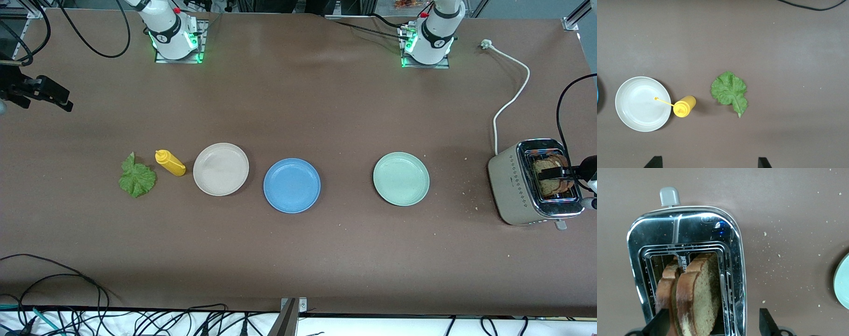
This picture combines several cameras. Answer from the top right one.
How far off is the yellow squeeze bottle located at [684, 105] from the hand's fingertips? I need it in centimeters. 30.1 cm
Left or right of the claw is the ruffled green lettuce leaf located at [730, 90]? Right
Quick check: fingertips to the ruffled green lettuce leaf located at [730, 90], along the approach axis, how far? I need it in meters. 0.418 m
